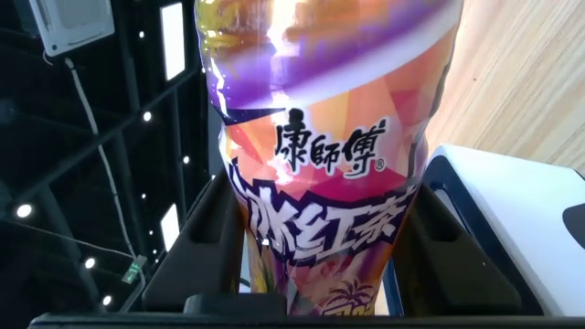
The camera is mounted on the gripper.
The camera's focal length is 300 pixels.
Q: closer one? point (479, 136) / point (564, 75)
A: point (564, 75)
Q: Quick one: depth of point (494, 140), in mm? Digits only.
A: 224
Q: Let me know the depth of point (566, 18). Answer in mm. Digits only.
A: 182
